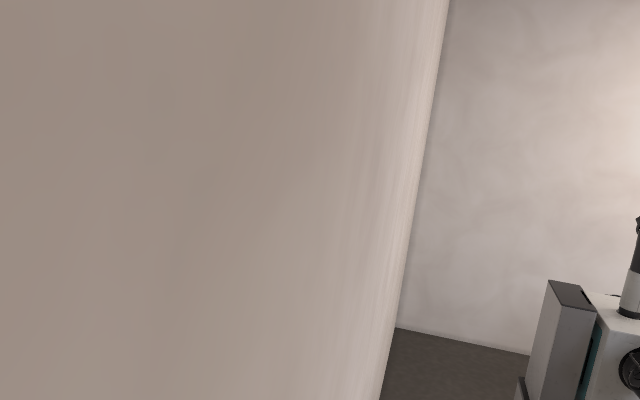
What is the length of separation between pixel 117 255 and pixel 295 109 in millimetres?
167

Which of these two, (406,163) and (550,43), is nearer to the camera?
(406,163)

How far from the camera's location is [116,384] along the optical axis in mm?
155

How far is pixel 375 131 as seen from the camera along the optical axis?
68.2 centimetres

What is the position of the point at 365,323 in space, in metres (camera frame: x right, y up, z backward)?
(0.089, -0.241, -1.075)

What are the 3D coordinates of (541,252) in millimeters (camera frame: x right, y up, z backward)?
(1539, -365, -3830)

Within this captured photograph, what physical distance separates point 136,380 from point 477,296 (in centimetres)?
405.4

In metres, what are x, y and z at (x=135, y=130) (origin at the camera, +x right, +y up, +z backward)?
(-0.048, 0.018, -0.142)

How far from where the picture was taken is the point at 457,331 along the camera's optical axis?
13.349 feet

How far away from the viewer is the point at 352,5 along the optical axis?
15.73 inches

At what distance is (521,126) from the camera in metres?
3.70

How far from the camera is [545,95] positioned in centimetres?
363.4

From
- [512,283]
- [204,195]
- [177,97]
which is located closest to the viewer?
[177,97]

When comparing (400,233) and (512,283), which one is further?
(512,283)

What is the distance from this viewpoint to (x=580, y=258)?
12.403 ft

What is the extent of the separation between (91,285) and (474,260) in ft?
13.13

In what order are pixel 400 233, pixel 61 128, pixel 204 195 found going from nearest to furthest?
pixel 61 128 < pixel 204 195 < pixel 400 233

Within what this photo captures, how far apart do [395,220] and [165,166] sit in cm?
140.6

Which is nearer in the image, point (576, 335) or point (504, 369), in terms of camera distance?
point (576, 335)

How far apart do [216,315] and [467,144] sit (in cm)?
375.4

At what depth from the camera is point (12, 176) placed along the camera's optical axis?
10.3 cm

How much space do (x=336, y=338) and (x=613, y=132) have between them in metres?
3.54

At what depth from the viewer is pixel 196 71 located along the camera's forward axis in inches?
6.73
